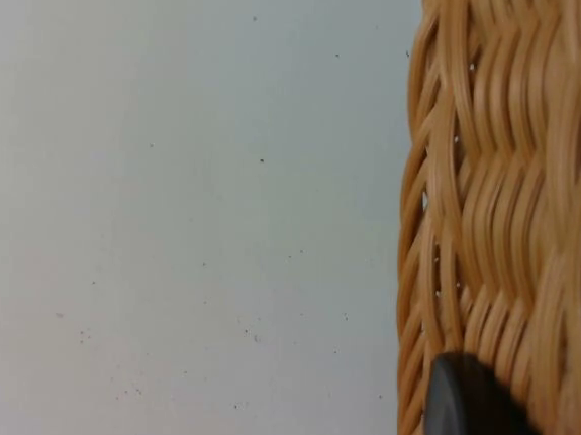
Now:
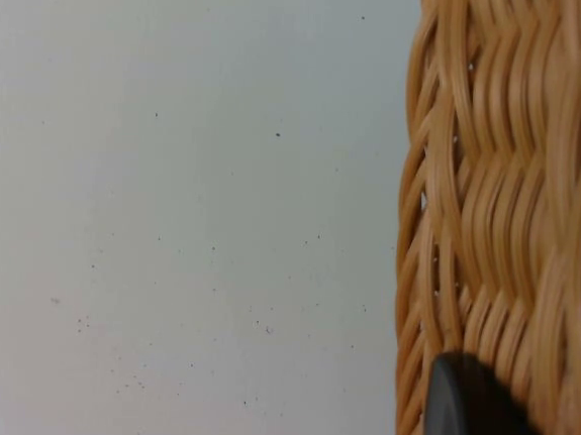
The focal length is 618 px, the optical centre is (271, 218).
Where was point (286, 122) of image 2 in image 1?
[268, 146]
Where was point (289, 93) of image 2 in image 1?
[270, 119]
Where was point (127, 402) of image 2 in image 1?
[126, 407]
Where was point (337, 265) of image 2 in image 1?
[320, 277]
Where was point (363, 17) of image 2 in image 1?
[336, 49]
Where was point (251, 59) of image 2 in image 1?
[234, 89]
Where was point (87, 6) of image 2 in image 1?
[84, 47]
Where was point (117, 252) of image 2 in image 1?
[115, 269]
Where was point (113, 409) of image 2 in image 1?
[113, 414]
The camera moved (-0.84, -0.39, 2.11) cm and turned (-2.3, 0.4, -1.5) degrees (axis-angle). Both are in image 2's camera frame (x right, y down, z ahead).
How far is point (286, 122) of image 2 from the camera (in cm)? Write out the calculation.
In image 1: (268, 146)
Lens distortion: small
With the camera's turn undone = (268, 146) rotated by (2.3, -0.4, 1.5) degrees = (266, 121)
Shift in x = 266 − 286 = -20 px
Pixels from centre = 266 − 271 = -5 px
Depth = (focal length × move right − pixels from centre × move ahead) / shift = (618 × (-0.84) − (-5) × 2.11) / (-20) = (-519.12 − (-10.55)) / (-20) = -508.57 / (-20) = 25.4 cm
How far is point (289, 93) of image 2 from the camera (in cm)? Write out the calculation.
In image 1: (270, 119)
Lens distortion: small
With the camera's turn undone = (270, 119) rotated by (2.3, -0.4, 1.5) degrees = (269, 93)
Shift in x = 269 − 289 = -20 px
Pixels from centre = 269 − 271 = -2 px
Depth = (focal length × move right − pixels from centre × move ahead) / shift = (618 × (-0.84) − (-2) × 2.11) / (-20) = (-519.12 − (-4.22)) / (-20) = -514.9 / (-20) = 25.7 cm
